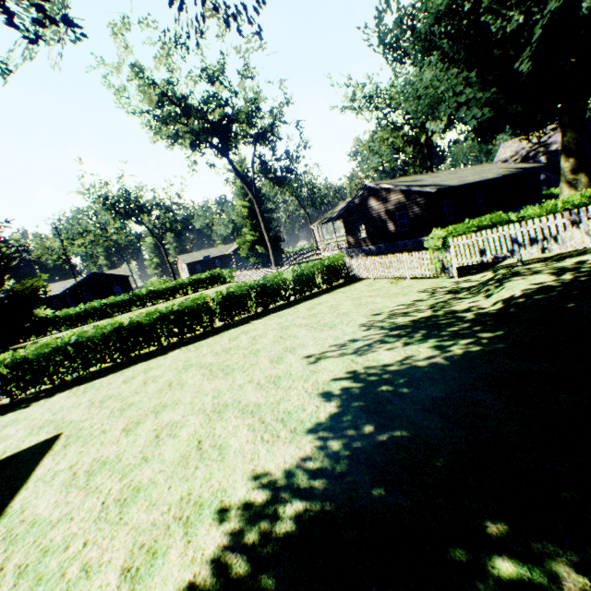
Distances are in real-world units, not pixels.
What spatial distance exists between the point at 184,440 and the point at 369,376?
412 cm

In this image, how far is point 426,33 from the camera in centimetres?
1741

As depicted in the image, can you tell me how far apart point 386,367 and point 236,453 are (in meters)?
3.73

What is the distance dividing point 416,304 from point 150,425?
925 centimetres

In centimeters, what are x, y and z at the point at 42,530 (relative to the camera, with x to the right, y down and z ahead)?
(-386, 358, 450)

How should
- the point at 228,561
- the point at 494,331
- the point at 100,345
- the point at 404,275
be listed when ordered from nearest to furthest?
the point at 228,561 < the point at 494,331 < the point at 100,345 < the point at 404,275

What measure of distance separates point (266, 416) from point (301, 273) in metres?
11.7

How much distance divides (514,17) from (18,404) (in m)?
27.4

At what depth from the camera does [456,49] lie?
19.0 metres

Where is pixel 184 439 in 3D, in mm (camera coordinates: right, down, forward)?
(-2253, 2908, 5984)

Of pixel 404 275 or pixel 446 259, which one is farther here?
pixel 404 275

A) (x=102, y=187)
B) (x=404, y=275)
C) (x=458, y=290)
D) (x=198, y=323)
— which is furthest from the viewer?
(x=102, y=187)

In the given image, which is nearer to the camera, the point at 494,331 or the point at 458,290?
the point at 494,331

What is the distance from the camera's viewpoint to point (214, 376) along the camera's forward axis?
8.86 meters

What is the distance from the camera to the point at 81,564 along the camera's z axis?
377 centimetres

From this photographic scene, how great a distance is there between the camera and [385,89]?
45.2 metres

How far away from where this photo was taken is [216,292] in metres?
14.7

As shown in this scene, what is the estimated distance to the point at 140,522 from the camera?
13.8 feet

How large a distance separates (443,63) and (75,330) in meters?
38.6

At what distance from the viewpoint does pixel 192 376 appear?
366 inches

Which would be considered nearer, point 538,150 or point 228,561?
point 228,561

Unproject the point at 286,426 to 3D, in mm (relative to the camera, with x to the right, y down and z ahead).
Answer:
(-165, 2463, 5570)

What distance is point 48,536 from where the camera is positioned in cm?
435
